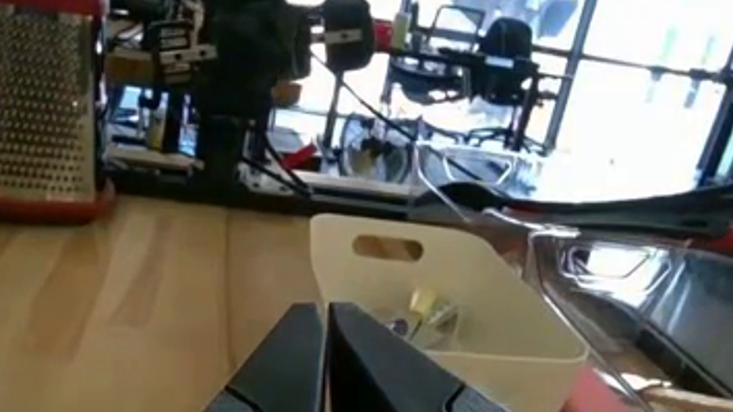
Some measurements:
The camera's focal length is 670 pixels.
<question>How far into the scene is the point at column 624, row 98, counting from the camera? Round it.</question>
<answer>427 cm</answer>
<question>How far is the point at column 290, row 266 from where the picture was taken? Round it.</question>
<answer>62 cm</answer>
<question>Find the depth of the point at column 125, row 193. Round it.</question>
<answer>71 cm</answer>
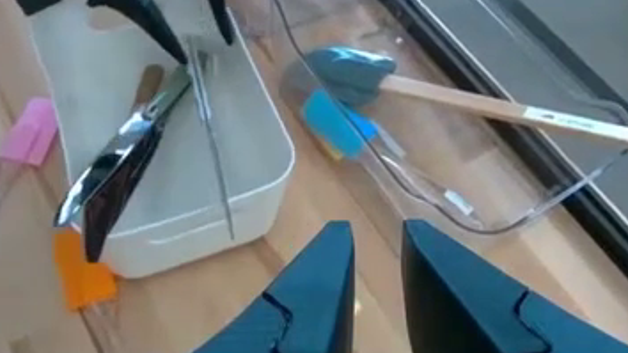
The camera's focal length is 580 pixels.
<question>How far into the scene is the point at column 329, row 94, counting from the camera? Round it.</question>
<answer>47 cm</answer>
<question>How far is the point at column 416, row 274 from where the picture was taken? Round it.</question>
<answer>10 cm</answer>
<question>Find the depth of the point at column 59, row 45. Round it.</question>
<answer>42 cm</answer>
